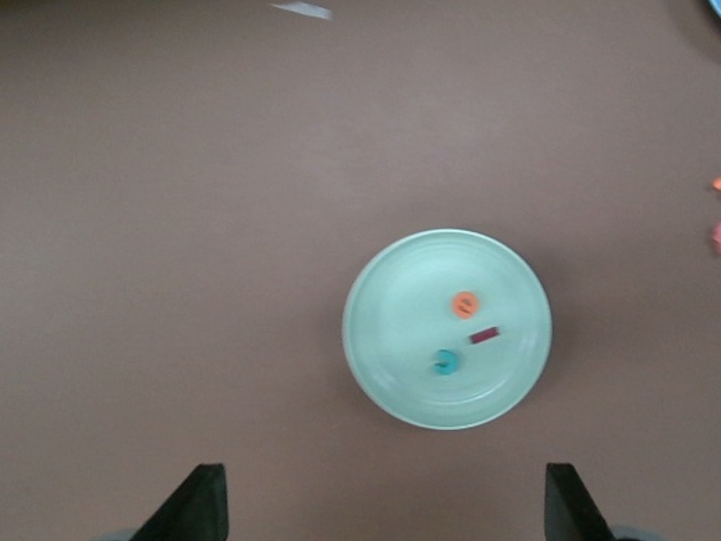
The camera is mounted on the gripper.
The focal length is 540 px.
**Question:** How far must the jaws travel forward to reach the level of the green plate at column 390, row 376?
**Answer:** approximately 370mm

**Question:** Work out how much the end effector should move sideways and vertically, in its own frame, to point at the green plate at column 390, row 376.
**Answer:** left 22mm and down 75mm

